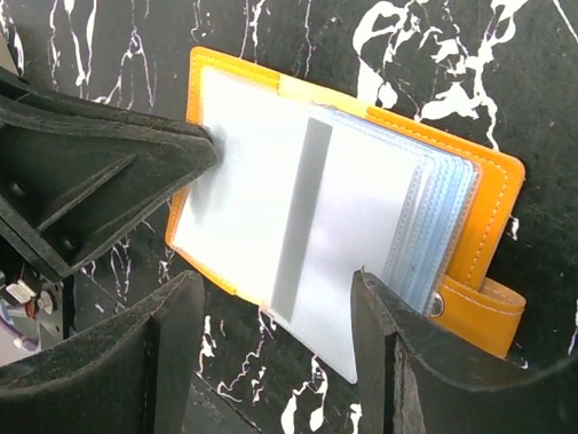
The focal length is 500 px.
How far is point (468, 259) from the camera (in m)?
0.159
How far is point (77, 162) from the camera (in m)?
0.196
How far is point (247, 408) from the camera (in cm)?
26.7
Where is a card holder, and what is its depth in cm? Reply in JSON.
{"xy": [253, 236], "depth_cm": 21.7}
